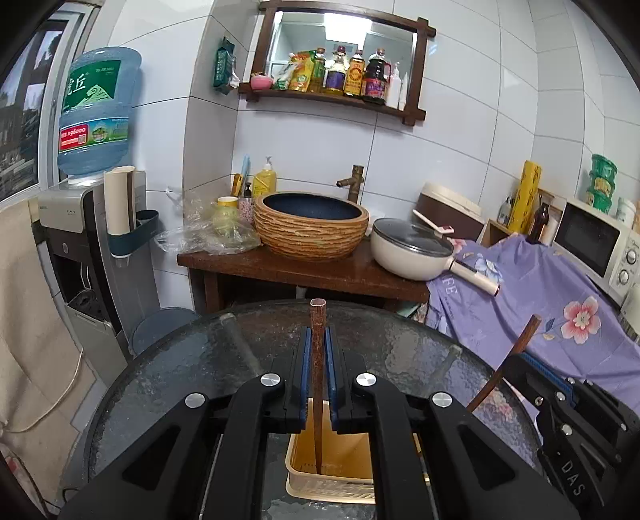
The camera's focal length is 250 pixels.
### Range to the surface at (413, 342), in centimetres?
49.6 centimetres.

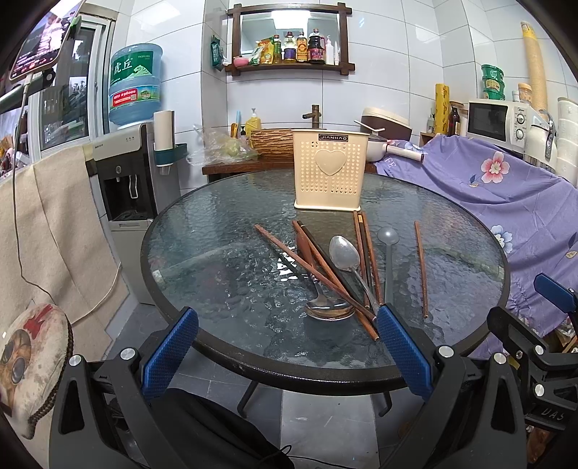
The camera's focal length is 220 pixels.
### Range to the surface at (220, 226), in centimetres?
37.7 centimetres.

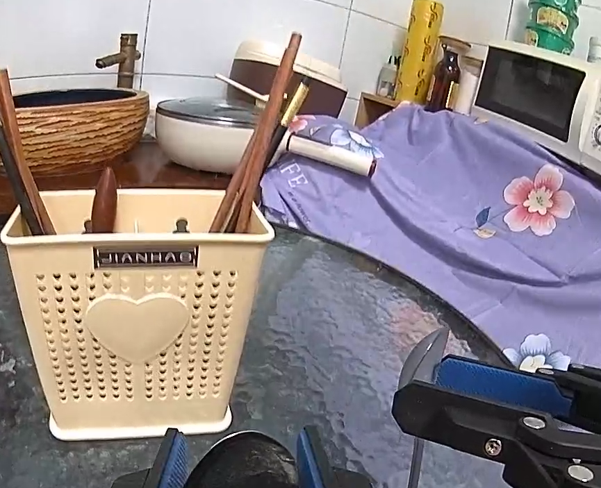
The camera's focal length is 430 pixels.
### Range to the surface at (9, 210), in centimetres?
62.5 centimetres.

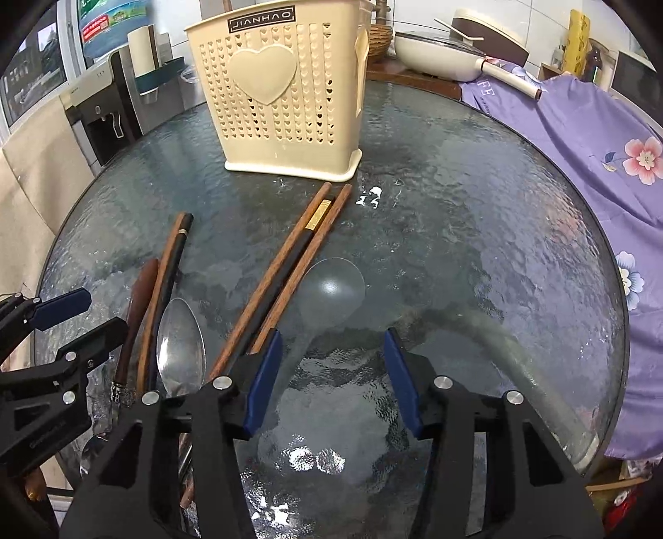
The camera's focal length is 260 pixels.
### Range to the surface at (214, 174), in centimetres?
23.3 centimetres.

